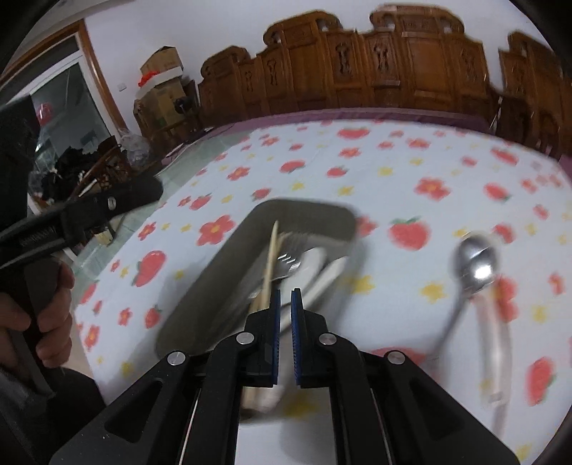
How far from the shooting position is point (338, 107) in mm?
1071

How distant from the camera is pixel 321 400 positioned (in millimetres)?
140

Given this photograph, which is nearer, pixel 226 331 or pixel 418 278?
pixel 418 278

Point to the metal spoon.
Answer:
(474, 261)

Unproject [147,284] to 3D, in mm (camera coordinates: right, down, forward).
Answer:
(-218, 68, 299)

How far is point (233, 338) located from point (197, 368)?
0.063ft

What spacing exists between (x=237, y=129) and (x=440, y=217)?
4.505 ft

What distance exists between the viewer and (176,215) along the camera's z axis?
0.428 meters

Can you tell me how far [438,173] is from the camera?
0.941 feet

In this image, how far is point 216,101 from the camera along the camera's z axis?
150.0 centimetres

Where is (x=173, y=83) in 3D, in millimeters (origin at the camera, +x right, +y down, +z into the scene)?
(-982, -1400, 1394)

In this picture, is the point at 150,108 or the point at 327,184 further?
the point at 150,108

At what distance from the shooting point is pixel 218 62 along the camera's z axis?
1251mm

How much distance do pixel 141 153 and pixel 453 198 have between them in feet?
6.592

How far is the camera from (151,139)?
1.397 meters

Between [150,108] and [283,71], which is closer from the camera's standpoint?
[283,71]

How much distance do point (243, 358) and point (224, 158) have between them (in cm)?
60.5

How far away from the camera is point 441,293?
0.168m
